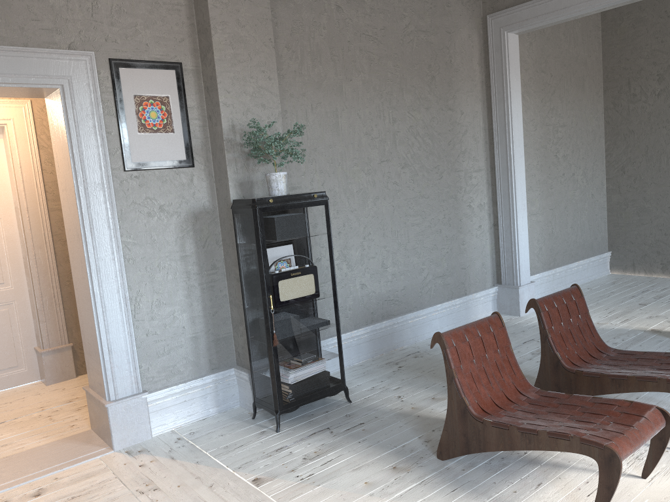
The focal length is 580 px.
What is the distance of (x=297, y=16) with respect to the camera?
4.32 meters

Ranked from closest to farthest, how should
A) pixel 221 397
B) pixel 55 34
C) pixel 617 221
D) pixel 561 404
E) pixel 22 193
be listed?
pixel 561 404 → pixel 55 34 → pixel 221 397 → pixel 22 193 → pixel 617 221

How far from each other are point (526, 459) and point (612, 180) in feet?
17.3

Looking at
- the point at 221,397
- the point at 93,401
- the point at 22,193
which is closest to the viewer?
the point at 93,401

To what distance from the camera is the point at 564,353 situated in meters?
3.48

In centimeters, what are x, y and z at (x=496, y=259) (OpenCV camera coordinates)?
(141, 8, 601)

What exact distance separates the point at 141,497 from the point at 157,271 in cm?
137

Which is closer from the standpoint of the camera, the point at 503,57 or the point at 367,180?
the point at 367,180

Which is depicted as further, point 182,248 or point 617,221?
point 617,221

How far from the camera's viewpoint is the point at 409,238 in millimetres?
5187

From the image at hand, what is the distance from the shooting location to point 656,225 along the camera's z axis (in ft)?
23.0

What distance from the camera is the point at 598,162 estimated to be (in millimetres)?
7272

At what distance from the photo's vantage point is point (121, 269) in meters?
3.56

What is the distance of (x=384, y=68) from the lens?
4.90 meters

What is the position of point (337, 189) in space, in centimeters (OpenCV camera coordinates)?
(-18, -49, 463)

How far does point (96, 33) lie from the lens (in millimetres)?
3429

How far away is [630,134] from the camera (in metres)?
7.09

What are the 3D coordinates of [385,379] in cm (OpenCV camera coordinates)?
(19, 97, 439)

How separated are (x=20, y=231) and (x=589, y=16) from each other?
21.6 ft

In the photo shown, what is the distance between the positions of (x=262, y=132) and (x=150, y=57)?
2.72ft

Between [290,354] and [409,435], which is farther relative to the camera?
[290,354]

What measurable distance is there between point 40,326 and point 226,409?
203cm

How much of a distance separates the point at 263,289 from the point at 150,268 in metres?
0.77
